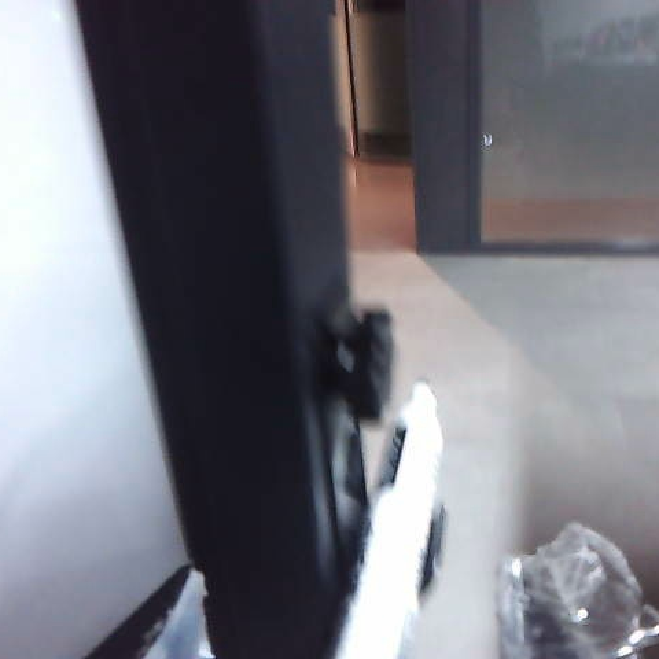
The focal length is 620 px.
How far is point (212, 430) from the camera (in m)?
0.114
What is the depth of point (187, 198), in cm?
9.6
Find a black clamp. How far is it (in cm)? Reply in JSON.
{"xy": [361, 360], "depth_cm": 11.4}
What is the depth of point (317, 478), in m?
0.114
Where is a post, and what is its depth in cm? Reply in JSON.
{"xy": [225, 276], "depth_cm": 10.1}
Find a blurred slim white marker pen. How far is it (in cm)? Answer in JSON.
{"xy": [401, 522], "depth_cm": 14.0}
